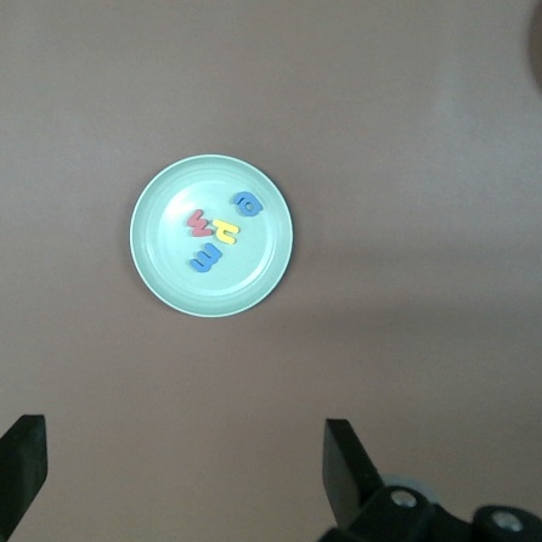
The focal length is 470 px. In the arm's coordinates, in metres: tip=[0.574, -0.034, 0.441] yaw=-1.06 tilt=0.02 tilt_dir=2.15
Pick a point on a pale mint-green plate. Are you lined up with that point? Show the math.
Pale mint-green plate: pixel (203, 288)
Spot straight below the gripper: (216, 281)
Gap right in the picture: about -0.016 m
Gap up in the picture: about -0.008 m
Picture right, in the arm's axes = (cos(yaw), sin(yaw)) = (cos(-1.06), sin(-1.06)) = (0.489, -0.872)
Picture up, in the arm's axes = (-sin(yaw), cos(yaw)) = (0.872, 0.489)
Move = gap right * picture right + gap up * picture up = -0.016 * (0.489, -0.872) + (-0.008) * (0.872, 0.489) = (-0.015, 0.010) m
New position = tip + move = (0.574, -0.034) + (-0.015, 0.010) = (0.559, -0.024) m
Distance to move = sqrt((-0.015)^2 + 0.010^2) = 0.018 m
Lined up (within 0.02 m)? 0.018 < 0.02, so yes
